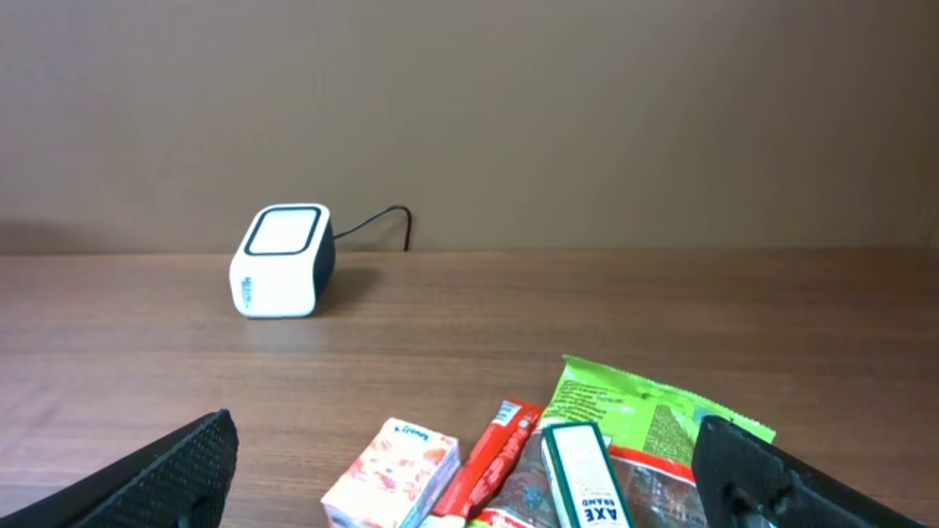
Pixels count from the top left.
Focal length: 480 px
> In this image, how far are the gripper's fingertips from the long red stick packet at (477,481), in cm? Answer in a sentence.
The separation between the fingertips and the long red stick packet at (477,481) measures 21.1 centimeters.
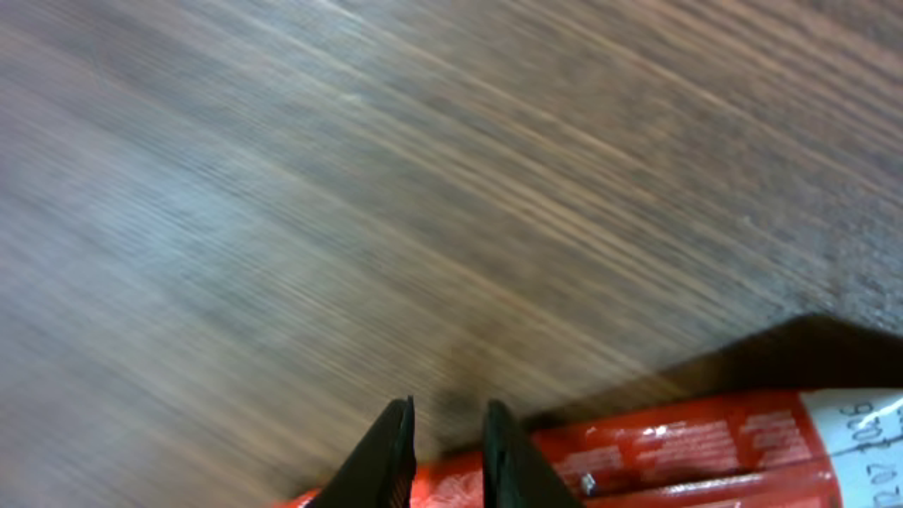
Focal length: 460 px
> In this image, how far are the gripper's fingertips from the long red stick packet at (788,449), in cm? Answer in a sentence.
The separation between the fingertips and the long red stick packet at (788,449) measures 6.4 centimeters.
